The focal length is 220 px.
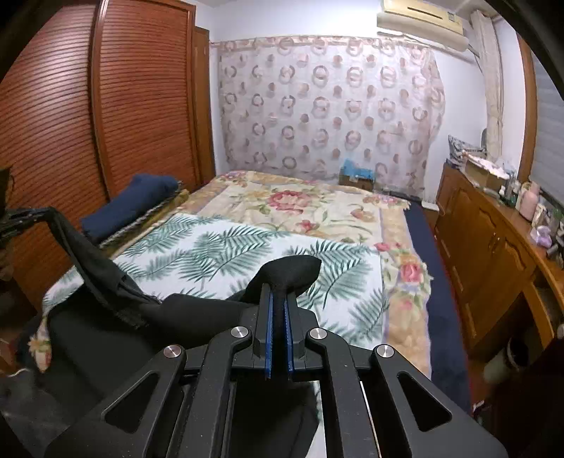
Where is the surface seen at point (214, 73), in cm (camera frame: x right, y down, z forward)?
(-67.4, -174.6, 181.2)

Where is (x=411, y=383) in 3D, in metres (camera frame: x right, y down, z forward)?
(0.043, 0.048, 0.047)

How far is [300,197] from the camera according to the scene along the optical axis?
1307 millimetres

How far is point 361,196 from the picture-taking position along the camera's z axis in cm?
132.0

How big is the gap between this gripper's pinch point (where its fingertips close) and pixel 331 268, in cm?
28.2

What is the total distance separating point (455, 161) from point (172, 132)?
7.341ft

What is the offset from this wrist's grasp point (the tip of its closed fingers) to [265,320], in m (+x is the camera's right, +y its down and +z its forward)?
(-0.005, -0.002, -0.047)

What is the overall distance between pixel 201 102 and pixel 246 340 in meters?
2.382

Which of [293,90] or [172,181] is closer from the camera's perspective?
[172,181]

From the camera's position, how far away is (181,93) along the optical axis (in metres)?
1.069

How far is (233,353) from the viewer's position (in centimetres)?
6.6

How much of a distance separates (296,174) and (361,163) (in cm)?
68.1

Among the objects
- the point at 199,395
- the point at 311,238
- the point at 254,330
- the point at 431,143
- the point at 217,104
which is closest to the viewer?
the point at 199,395

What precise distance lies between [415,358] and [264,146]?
2184mm

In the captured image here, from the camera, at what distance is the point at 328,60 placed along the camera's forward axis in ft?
4.806

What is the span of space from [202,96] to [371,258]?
7.454 ft

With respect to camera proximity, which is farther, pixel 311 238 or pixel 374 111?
pixel 374 111

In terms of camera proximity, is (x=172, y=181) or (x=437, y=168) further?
(x=437, y=168)

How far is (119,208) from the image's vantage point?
431mm

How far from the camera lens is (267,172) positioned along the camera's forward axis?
2294 millimetres

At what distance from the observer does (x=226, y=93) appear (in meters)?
1.925

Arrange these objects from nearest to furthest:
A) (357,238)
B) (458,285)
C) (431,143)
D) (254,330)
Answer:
1. (254,330)
2. (357,238)
3. (458,285)
4. (431,143)

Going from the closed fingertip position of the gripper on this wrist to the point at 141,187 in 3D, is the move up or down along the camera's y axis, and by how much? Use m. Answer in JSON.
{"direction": "up", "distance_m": 0.154}

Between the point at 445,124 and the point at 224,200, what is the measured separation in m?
2.060

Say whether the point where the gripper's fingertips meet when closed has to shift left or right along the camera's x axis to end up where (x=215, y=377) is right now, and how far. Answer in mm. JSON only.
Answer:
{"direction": "left", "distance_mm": 19}

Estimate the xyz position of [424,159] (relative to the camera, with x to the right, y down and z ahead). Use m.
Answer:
(1.374, -0.697, 1.594)

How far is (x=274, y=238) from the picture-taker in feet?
1.550
